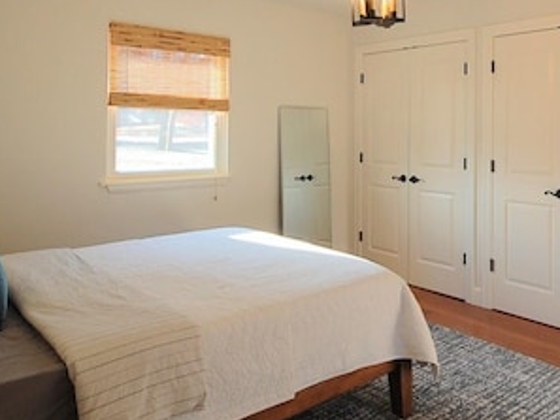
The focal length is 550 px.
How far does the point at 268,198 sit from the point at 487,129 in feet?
6.00

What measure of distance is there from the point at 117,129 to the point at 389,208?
7.27ft

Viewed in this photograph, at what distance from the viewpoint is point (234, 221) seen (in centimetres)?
442

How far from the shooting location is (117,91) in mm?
3834

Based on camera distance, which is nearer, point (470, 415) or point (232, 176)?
point (470, 415)

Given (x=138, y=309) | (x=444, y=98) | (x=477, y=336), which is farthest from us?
(x=444, y=98)

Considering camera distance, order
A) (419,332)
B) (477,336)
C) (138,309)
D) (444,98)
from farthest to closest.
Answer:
(444,98) → (477,336) → (419,332) → (138,309)

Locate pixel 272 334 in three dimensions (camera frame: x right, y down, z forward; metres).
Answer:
(-0.01, 0.44, 2.05)

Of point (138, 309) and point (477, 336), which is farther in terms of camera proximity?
point (477, 336)

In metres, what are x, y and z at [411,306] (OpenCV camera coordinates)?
(0.60, 0.43, 2.44)

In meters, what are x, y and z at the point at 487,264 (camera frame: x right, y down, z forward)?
(1.54, 0.41, 3.89)

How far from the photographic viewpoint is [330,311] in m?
2.21

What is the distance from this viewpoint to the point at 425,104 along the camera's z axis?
4.20 meters

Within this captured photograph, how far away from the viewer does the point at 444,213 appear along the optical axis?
13.8ft

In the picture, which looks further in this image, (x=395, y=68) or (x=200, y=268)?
(x=395, y=68)

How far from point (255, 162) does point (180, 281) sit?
212 cm

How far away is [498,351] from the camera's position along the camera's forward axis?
124 inches

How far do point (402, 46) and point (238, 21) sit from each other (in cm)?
132

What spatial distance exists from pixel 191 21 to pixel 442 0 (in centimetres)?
189

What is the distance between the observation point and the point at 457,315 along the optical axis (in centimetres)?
382

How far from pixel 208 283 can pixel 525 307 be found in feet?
7.91

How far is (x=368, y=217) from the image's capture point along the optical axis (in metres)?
4.87

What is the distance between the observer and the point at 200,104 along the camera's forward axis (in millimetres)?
4130
